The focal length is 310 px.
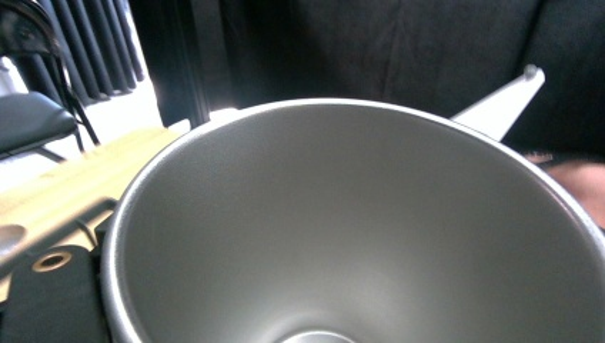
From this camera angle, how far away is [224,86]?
144.2cm

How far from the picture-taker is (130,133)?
471 mm

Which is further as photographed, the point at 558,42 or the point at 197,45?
the point at 197,45

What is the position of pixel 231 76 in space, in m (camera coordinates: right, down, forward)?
(-0.321, -0.439, 1.435)

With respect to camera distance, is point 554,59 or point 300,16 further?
point 300,16

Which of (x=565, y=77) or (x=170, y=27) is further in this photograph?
(x=170, y=27)

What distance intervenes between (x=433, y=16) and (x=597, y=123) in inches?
22.13

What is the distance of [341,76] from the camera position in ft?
3.793

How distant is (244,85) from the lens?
4.676ft

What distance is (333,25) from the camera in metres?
1.093

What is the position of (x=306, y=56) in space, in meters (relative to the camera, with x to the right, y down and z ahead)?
(0.020, -0.443, 1.195)

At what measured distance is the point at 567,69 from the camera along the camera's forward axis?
0.854 m

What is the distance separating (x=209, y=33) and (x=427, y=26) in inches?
33.77

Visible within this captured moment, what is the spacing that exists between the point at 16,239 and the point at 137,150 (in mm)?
166

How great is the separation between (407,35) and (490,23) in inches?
9.10

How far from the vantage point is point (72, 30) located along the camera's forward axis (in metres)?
1.688

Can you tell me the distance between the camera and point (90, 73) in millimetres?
1850

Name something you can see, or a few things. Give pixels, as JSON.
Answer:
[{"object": "cup", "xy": [357, 229]}]
